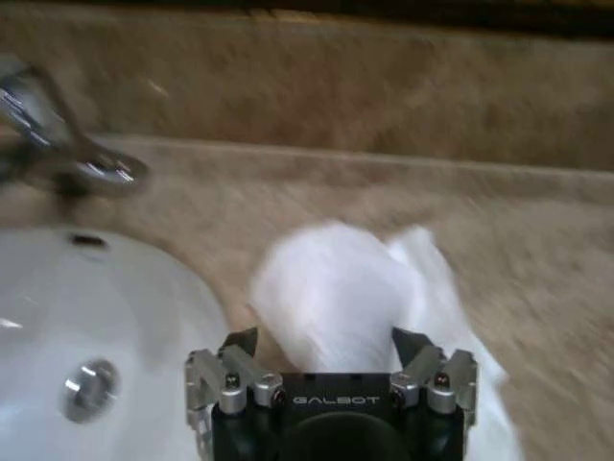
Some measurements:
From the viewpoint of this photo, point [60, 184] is 33.6 centimetres away.
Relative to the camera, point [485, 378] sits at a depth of 24.3 centimetres.
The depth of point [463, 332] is 25.5 centimetres.
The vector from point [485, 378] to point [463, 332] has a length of 3.0 centimetres.
